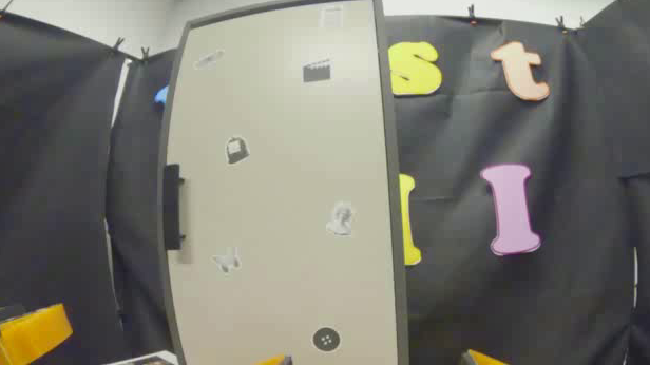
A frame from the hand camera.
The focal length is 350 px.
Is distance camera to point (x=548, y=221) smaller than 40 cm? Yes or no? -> no
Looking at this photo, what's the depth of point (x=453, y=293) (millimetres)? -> 952 mm
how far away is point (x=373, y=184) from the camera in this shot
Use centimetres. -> 46.5 cm
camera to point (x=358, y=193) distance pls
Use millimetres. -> 466 mm
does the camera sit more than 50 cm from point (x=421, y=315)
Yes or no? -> yes
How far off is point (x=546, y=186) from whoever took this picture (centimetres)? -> 92.7 cm
